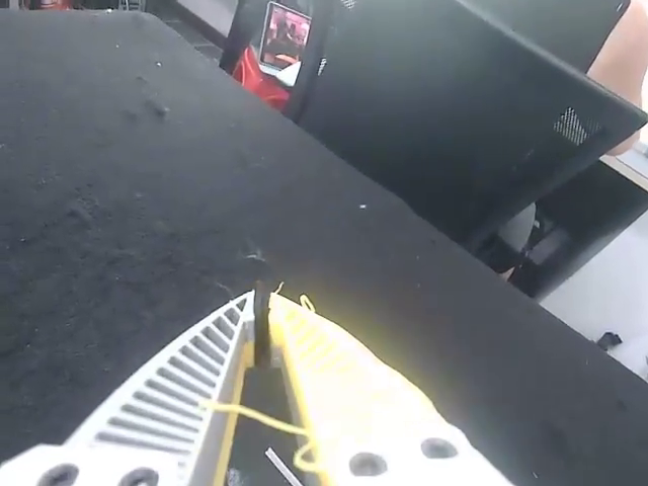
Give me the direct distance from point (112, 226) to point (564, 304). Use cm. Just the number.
191.4
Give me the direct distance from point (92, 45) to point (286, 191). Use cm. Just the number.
30.7
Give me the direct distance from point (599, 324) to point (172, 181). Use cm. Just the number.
181.9
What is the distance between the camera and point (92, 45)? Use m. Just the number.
0.552
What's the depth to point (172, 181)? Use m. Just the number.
0.413
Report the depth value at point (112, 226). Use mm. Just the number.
343
